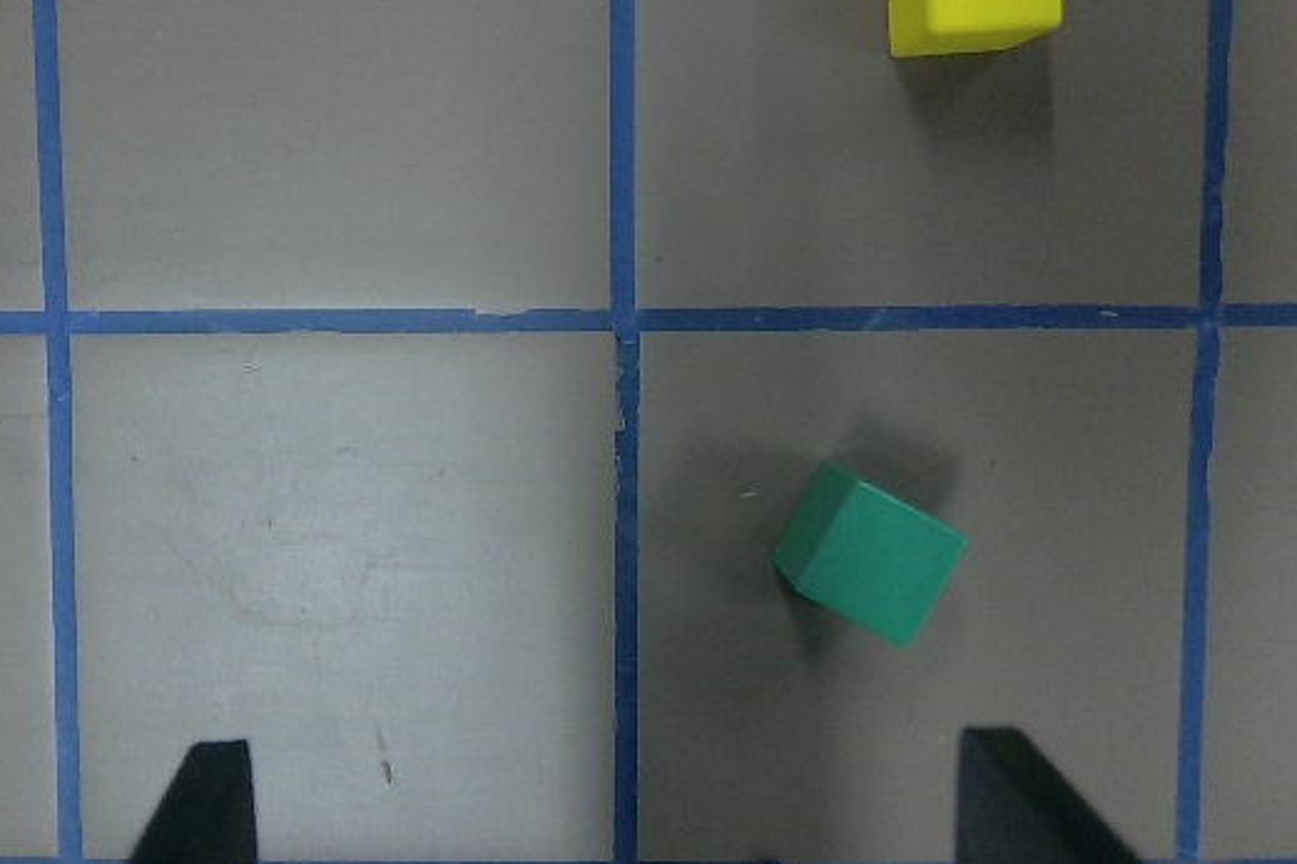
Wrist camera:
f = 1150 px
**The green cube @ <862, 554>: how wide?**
It's about 63 mm across.

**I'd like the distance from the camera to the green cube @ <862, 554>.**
The green cube @ <862, 554> sits about 435 mm away.

